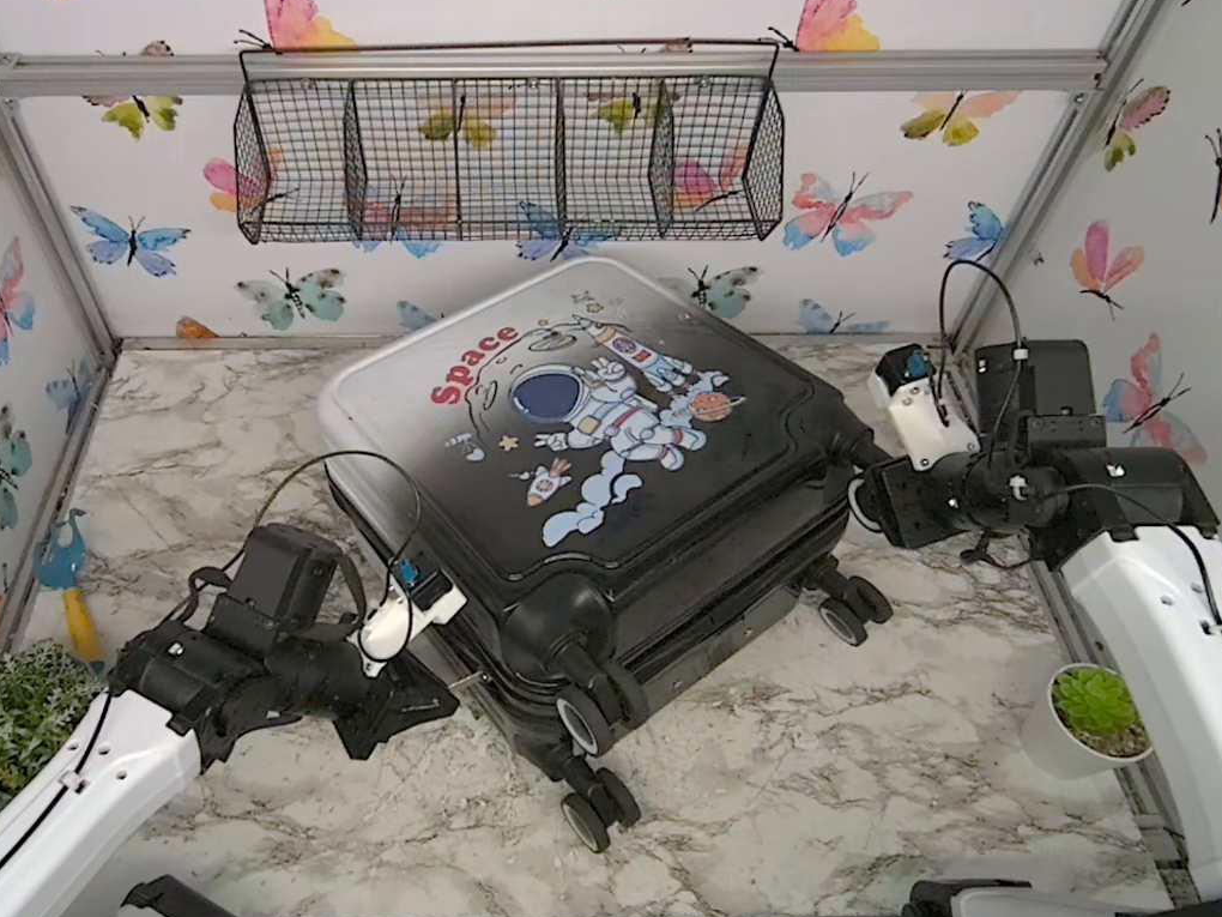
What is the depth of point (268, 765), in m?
0.877
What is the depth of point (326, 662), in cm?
65.0
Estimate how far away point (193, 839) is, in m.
0.834
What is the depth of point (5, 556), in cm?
105.3
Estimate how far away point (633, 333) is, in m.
0.890
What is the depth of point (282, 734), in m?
0.893
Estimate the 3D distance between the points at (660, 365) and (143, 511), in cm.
62.7
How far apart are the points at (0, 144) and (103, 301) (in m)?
0.262
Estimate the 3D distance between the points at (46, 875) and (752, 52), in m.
0.939
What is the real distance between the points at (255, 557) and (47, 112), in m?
0.684
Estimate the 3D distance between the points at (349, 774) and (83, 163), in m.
0.743
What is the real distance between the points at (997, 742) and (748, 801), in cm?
26.1
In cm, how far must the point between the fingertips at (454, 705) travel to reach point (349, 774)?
19.8
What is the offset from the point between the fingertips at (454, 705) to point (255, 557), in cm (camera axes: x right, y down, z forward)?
-12.8, -14.0, -13.4
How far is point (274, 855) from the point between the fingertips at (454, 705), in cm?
24.8
